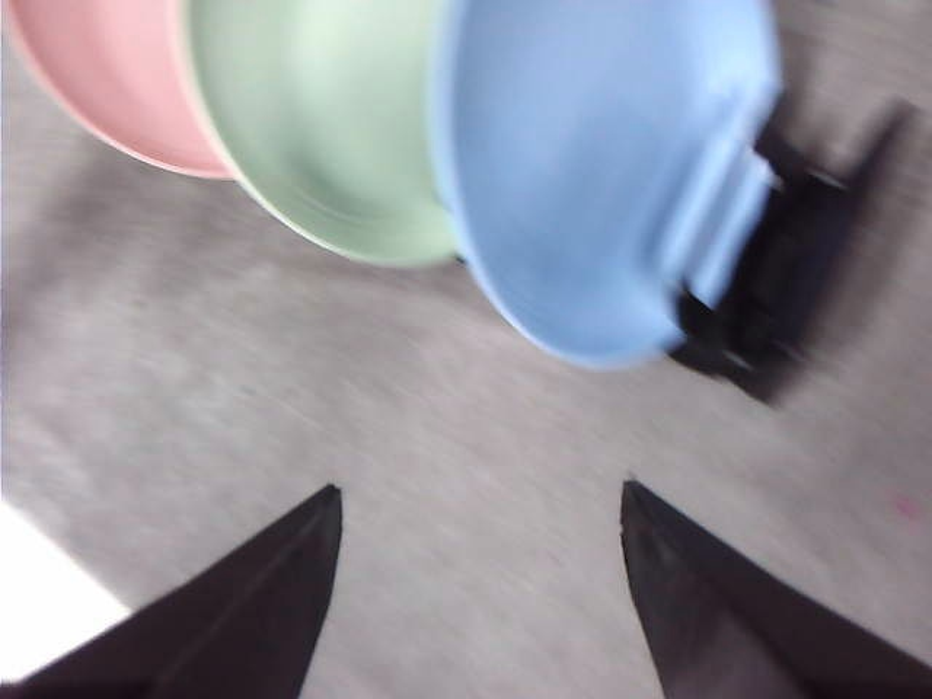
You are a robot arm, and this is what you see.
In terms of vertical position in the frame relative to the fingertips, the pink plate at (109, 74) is further up.
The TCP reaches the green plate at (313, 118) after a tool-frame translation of 8.3 cm left, 6.0 cm up and 24.8 cm forward.
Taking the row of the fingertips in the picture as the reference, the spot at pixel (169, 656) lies below it.
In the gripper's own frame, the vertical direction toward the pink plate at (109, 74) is up.
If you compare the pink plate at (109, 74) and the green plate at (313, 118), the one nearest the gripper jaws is the green plate.
